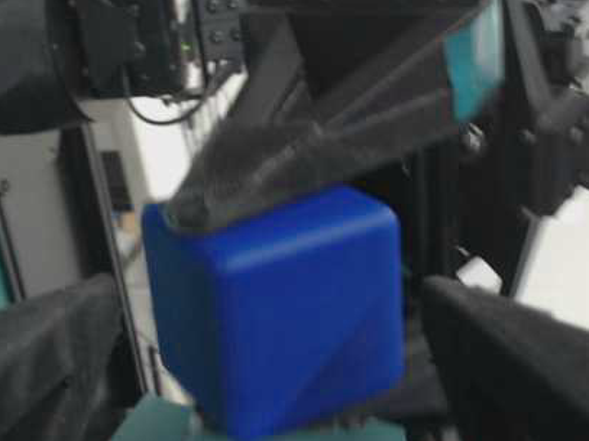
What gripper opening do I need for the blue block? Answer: Around 48 mm.
